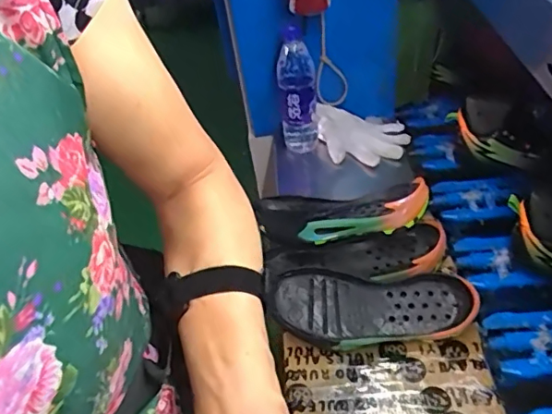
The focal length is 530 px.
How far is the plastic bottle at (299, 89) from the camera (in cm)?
94.7
